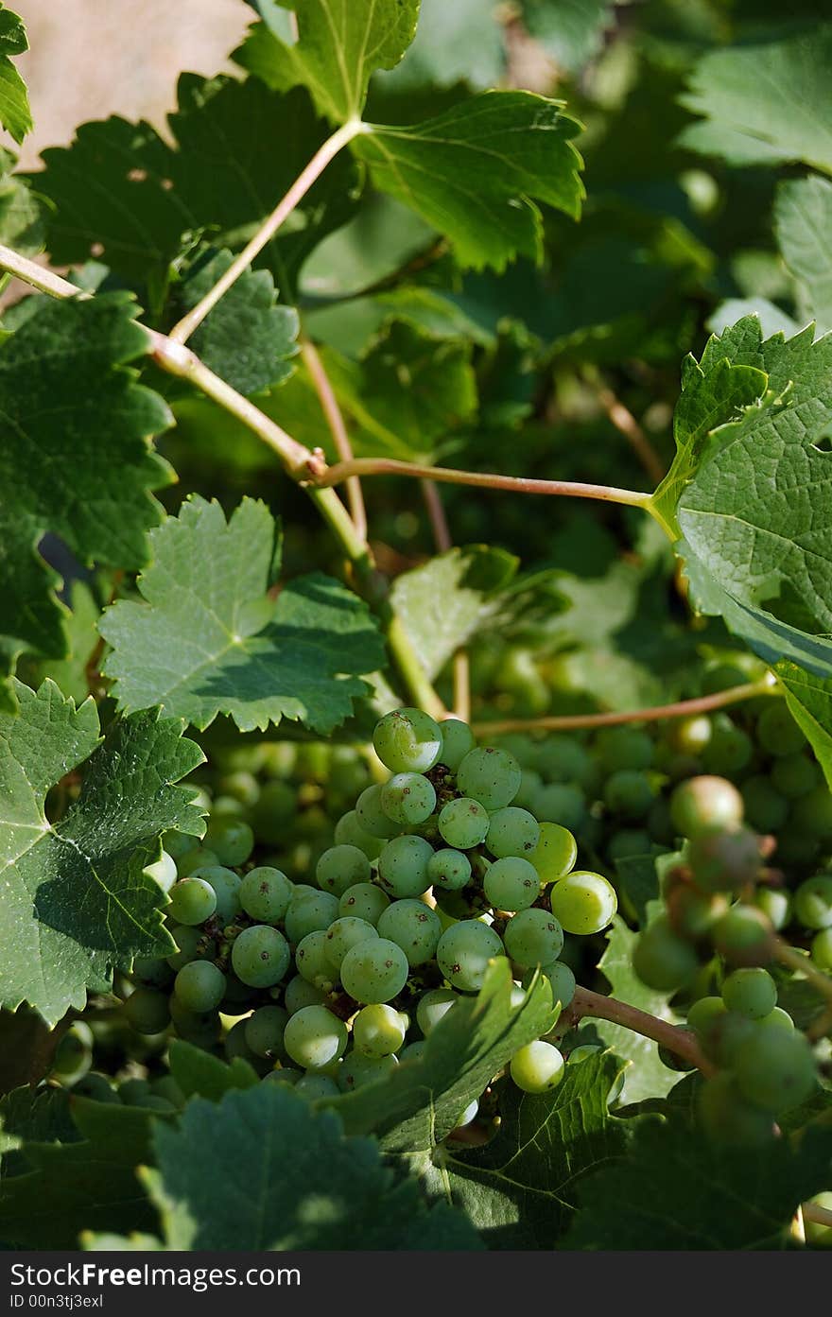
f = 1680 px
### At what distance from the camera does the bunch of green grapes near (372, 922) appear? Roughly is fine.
37 cm

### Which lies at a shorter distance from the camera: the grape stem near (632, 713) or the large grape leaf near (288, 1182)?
the large grape leaf

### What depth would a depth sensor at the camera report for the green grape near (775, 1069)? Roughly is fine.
31 cm

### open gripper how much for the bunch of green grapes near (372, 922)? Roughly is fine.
11 cm

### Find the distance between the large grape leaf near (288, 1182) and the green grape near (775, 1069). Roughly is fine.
10 cm

